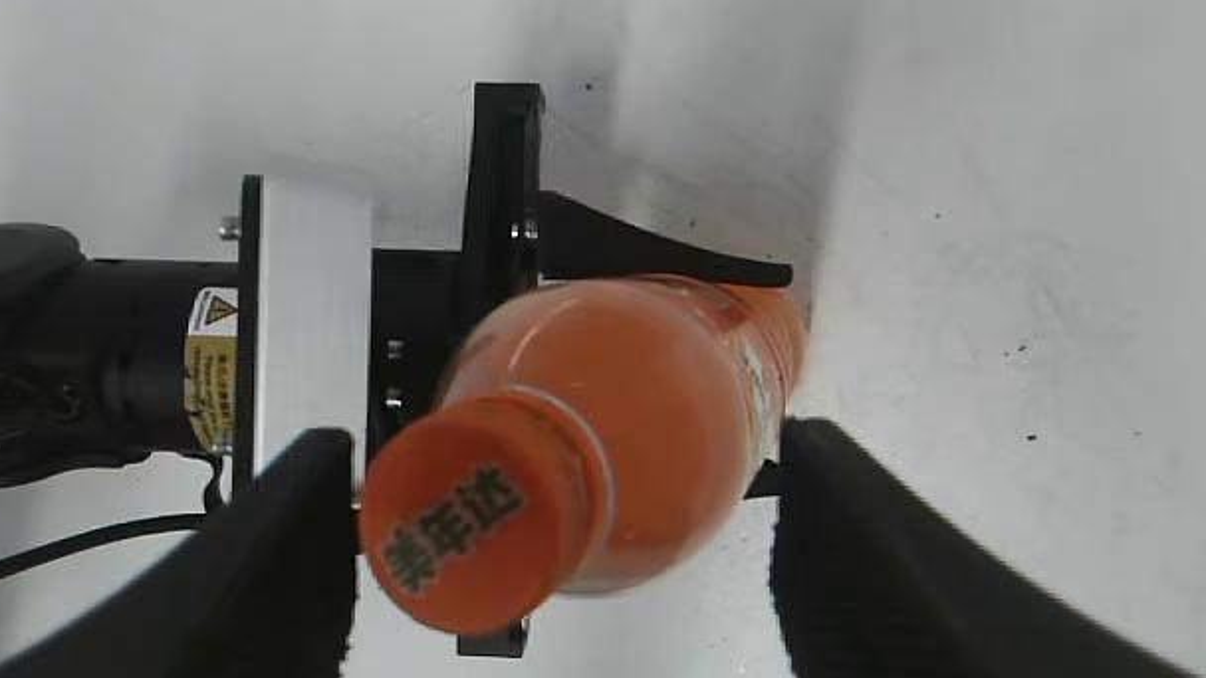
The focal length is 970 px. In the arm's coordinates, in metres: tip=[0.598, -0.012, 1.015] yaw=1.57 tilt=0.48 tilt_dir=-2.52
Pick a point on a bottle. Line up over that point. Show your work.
Bottle: pixel (603, 423)
Where the gripper would land: (566, 501)
Gap right in the picture ≈ -0.001 m
Gap up in the picture ≈ 0.006 m
Picture right, in the arm's axes = (cos(yaw), sin(yaw)) = (cos(1.57), sin(1.57)) = (0.001, 1.000)
Picture up, in the arm's axes = (-sin(yaw), cos(yaw)) = (-1.000, 0.001)
Move = gap right × picture right + gap up × picture up = -0.001 × (0.001, 1.000) + 0.006 × (-1.000, 0.001) = (-0.006, -0.001) m
Goal = tip + move = (0.598, -0.012) + (-0.006, -0.001) = (0.592, -0.013) m
Length of the move = √((-0.006)² + (-0.001)²) = 0.006 m
Lined up already (within 0.02 m)? 0.006 < 0.02, so yes
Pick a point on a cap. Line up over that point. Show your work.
Cap: pixel (484, 496)
Where the gripper would land: (566, 501)
Gap right in the picture ≈ -0.009 m
Gap up in the picture ≈ 0.002 m
Picture right, in the arm's axes = (cos(yaw), sin(yaw)) = (cos(1.57), sin(1.57)) = (0.001, 1.000)
Picture up, in the arm's axes = (-sin(yaw), cos(yaw)) = (-1.000, 0.001)
Move = gap right × picture right + gap up × picture up = -0.009 × (0.001, 1.000) + 0.002 × (-1.000, 0.001) = (-0.002, -0.009) m
Goal = tip + move = (0.598, -0.012) + (-0.002, -0.009) = (0.596, -0.021) m
Length of the move = √((-0.002)² + (-0.009)²) = 0.009 m
Lined up already (within 0.02 m)? 0.009 < 0.02, so yes
